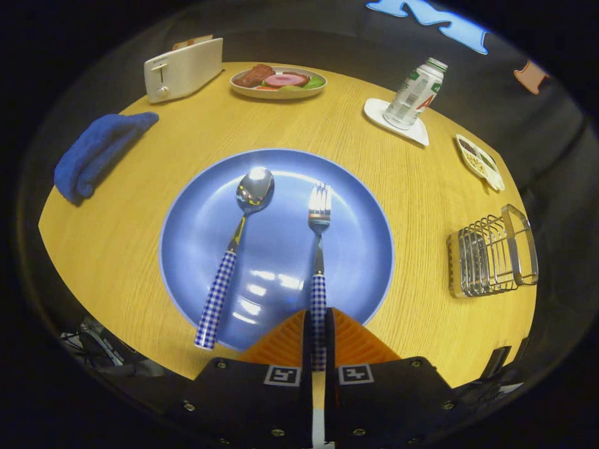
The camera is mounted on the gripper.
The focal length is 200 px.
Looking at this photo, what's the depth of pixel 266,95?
Pixel 266,95 sits about 0.287 m away.
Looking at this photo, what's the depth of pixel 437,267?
Pixel 437,267 sits about 0.198 m away.
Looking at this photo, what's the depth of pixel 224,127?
Pixel 224,127 sits about 0.259 m away.
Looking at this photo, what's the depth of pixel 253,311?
Pixel 253,311 sits about 0.152 m away.
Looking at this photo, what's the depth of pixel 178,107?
Pixel 178,107 sits about 0.288 m away.
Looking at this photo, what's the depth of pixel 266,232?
Pixel 266,232 sits about 0.186 m away.
